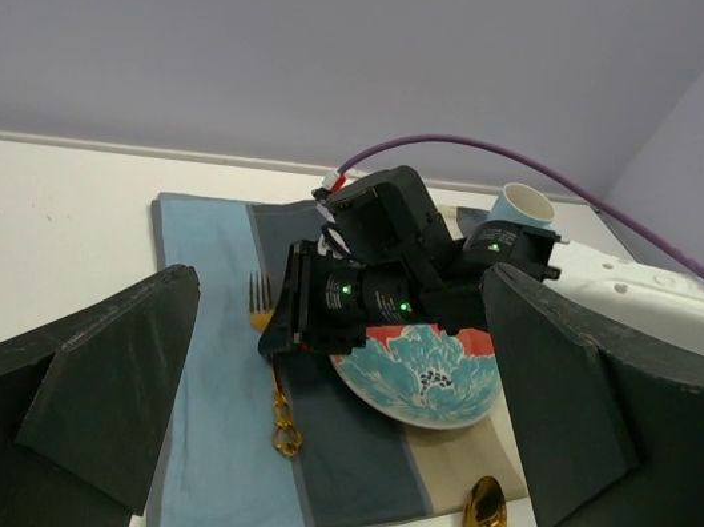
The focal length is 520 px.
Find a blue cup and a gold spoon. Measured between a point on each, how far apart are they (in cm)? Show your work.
Blue cup: pixel (523, 206), depth ~ 75.7 cm
Gold spoon: pixel (485, 507), depth ~ 45.6 cm
Difference across the image ~ 29.9 cm
Depth difference = 75.7 - 45.6 = 30.1 cm
Distance = sqrt(difference across the image**2 + depth difference**2) = sqrt(29.9**2 + 30.1**2) = 42.4 cm
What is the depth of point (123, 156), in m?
0.694
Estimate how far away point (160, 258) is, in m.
0.574
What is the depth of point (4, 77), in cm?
62.8
